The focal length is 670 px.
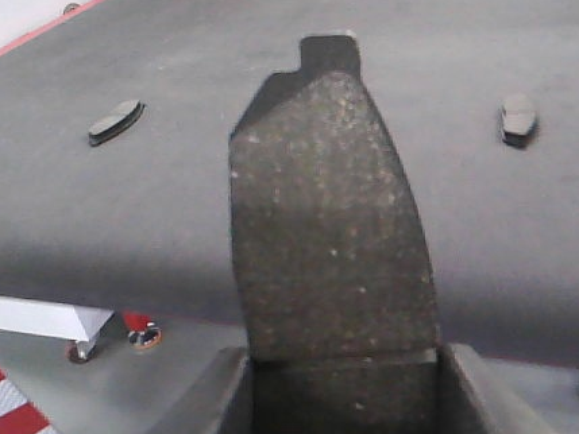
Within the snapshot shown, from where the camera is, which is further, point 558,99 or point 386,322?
point 558,99

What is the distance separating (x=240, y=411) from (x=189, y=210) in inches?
23.28

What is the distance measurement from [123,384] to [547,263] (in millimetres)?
1426

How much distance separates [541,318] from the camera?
515 millimetres

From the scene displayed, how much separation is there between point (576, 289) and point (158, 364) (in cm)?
143.3

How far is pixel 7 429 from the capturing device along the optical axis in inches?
46.38

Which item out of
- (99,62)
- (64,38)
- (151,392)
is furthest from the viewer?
(151,392)

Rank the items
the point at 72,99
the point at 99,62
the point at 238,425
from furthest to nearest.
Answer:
the point at 99,62
the point at 72,99
the point at 238,425

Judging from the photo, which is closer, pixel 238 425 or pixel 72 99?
pixel 238 425

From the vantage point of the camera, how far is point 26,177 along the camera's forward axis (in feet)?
2.685

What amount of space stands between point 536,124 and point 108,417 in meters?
1.324

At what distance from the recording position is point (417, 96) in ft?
2.701

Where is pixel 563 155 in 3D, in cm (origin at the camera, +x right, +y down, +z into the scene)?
(27.4, -6.2, 64.9)

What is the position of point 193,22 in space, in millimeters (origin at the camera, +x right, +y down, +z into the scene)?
(-175, -361, 1261)

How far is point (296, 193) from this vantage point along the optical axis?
0.113m

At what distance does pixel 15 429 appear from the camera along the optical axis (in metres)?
1.192

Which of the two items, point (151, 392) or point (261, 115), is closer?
point (261, 115)

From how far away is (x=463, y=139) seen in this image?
0.712 m

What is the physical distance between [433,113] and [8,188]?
501 mm

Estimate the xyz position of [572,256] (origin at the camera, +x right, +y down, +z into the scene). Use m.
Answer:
(0.233, 0.033, 0.532)

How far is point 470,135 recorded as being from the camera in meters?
0.717

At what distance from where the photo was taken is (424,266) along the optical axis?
116mm

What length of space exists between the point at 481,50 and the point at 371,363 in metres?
0.884
